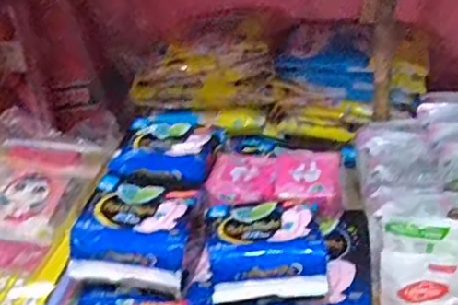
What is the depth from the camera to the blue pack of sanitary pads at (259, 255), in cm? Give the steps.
Edges: (206, 252), (328, 252)
Real span across the line of sight ≈ 13.0 cm
Span in the image = 328 − 206 = 122 px
Focal length ≈ 590 px
Depth = focal length × real span / span in the image = 590 × 13.0 / 122 = 62.9 cm
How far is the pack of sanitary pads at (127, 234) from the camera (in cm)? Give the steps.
Edges: (71, 234), (195, 252)
Real span across the line of sight ≈ 14.1 cm
Span in the image = √((195 − 71)² + (252 − 234)²) = 125 px
Depth = focal length × real span / span in the image = 590 × 14.1 / 125 = 66.6 cm
